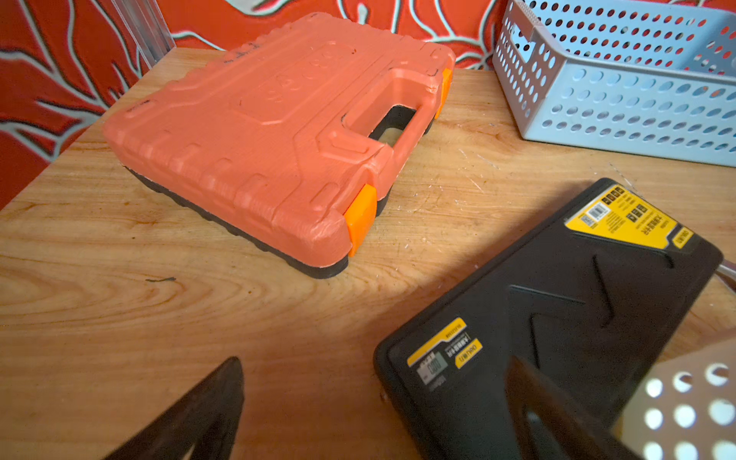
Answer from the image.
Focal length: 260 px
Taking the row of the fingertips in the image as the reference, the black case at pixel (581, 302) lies above it.
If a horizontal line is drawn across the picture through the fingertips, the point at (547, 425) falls below it.
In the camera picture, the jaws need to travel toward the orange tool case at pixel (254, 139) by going up.
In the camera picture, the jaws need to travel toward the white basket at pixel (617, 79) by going up.
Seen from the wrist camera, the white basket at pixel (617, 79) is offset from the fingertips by 21 cm to the right.
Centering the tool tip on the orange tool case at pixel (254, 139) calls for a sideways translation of 8 cm to the left.
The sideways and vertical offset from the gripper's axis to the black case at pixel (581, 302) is 12 cm to the right and 2 cm down.
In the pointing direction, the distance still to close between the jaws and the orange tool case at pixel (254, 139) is 11 cm.
